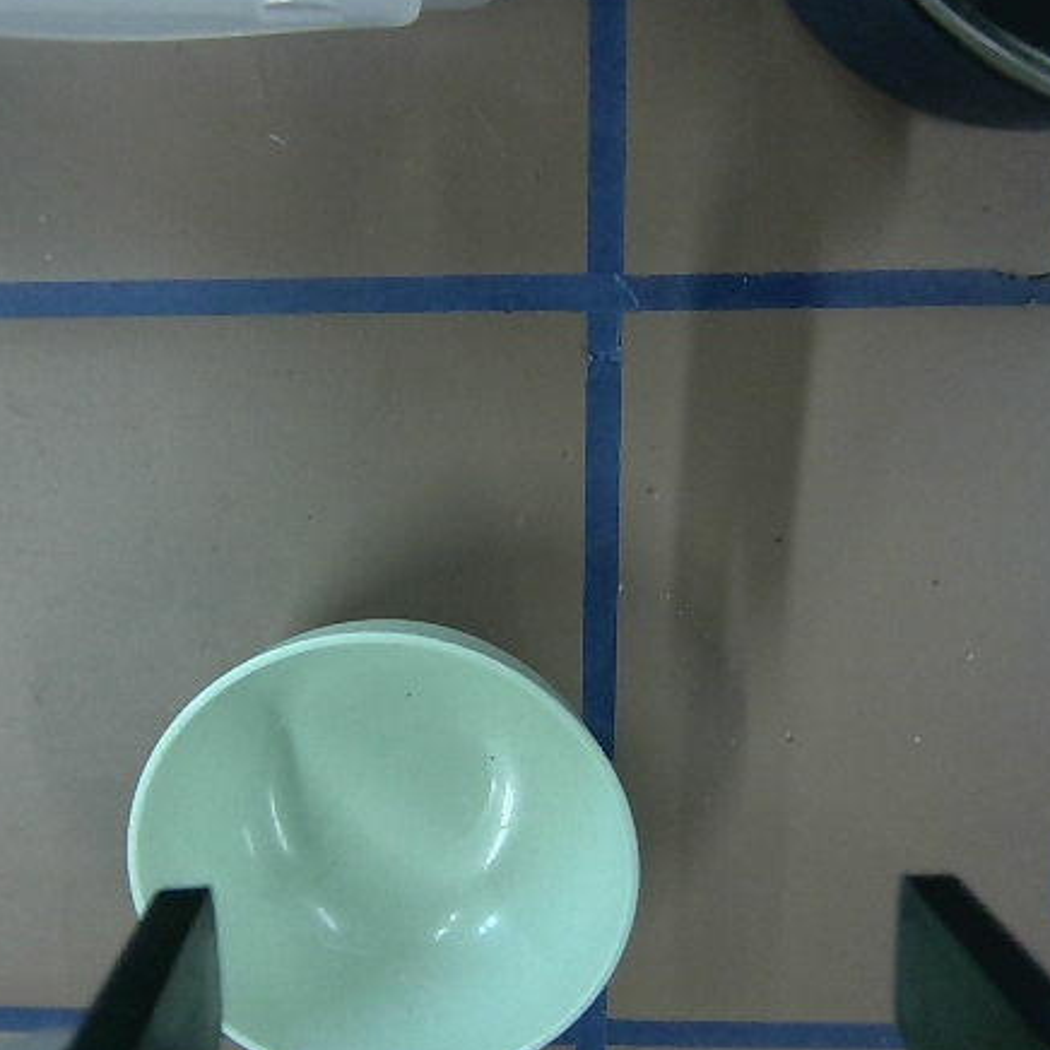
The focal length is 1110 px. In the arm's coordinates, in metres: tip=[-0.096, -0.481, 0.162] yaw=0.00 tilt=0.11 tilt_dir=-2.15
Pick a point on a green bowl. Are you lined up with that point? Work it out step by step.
Green bowl: pixel (405, 829)
Going straight down, the gripper lands at: (545, 593)
Error right in the image ≈ -0.043 m
Error up in the image ≈ -0.075 m
Image right, in the arm's axes = (cos(yaw), sin(yaw)) = (cos(0.00), sin(0.00)) = (1.000, 0.000)
Image up, in the arm's axes = (-sin(yaw), cos(yaw)) = (0.000, 1.000)
Move = error right × image right + error up × image up = -0.043 × (1.000, 0.000) + (-0.075) × (0.000, 1.000) = (-0.043, -0.075) m
Target = tip + move = (-0.096, -0.481) + (-0.043, -0.075) = (-0.139, -0.556) m
Length of the move = √((-0.043)² + (-0.075)²) = 0.086 m
Lined up (within 0.02 m)? 0.086 ≥ 0.02, so no
